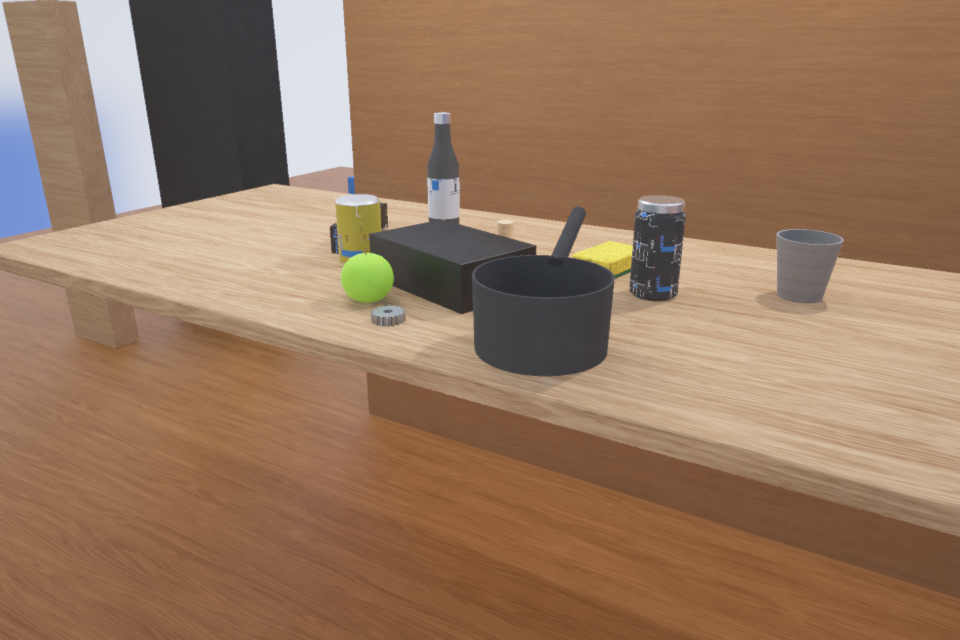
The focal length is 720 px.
Is the pot at [543, 321] set back farther from the camera than the jar at [657, 247]?
=> no
Is point [449, 174] set back farther from the camera than the box at [442, 259]?
=> yes
Is the cup at [805, 263] set back farther from the camera than point [546, 32]?
=> no
